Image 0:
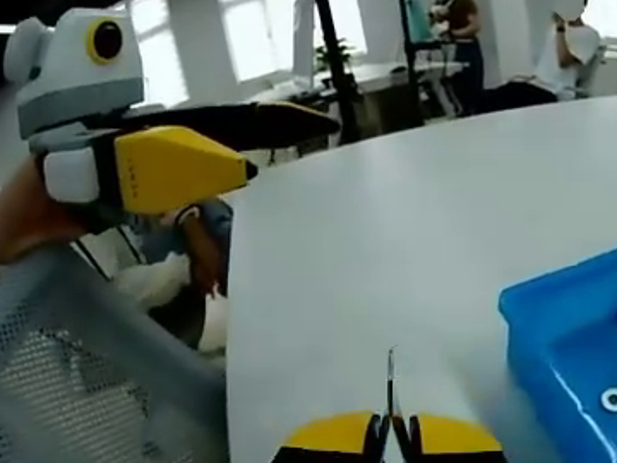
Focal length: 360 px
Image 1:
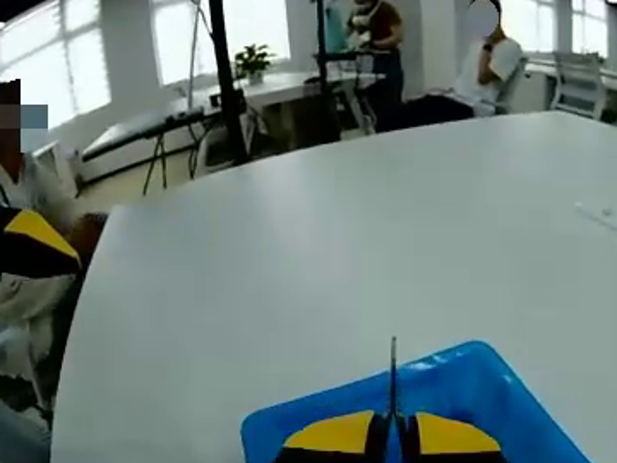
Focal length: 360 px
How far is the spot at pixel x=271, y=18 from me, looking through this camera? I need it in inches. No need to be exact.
145 in
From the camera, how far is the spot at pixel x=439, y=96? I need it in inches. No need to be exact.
70 in
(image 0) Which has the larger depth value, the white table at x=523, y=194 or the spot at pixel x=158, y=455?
the white table at x=523, y=194
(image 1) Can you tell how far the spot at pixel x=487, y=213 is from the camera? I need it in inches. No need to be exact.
14 in
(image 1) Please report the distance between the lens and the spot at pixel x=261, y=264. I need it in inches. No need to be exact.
14 in
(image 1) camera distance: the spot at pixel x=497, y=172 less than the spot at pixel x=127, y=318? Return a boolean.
false
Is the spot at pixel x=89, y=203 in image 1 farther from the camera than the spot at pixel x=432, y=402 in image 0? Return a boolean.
true
